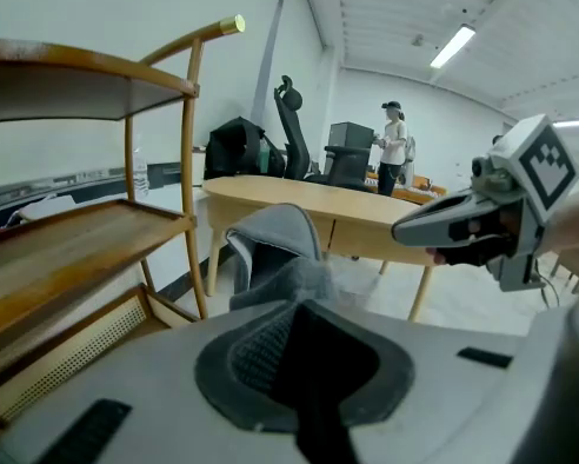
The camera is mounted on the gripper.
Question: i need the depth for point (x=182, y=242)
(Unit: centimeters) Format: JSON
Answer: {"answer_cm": 60.4}

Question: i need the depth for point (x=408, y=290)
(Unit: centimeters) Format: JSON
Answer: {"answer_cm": 84.0}

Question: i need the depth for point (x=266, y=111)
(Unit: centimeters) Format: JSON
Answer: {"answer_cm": 115.9}

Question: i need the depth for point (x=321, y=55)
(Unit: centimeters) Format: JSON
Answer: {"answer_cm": 198.5}

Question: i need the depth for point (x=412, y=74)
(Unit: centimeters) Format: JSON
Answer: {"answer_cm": 221.2}

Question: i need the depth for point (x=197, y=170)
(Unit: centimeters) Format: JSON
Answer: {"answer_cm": 69.4}

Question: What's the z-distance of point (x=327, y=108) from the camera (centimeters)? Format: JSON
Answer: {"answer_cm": 233.1}

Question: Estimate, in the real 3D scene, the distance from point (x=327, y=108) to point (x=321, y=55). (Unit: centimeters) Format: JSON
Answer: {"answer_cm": 94.0}

